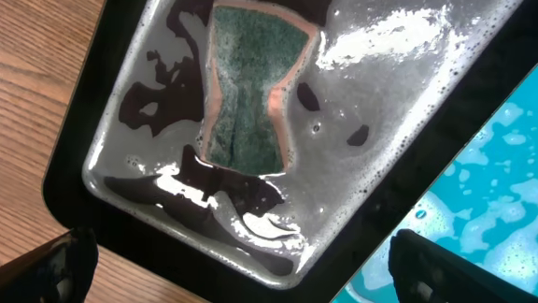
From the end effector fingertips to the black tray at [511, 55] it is 15.7 centimeters.
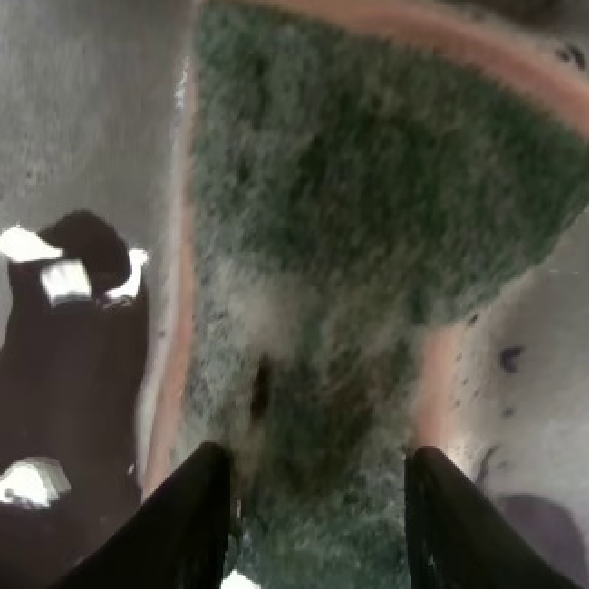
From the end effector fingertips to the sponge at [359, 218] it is 4.4 centimeters.
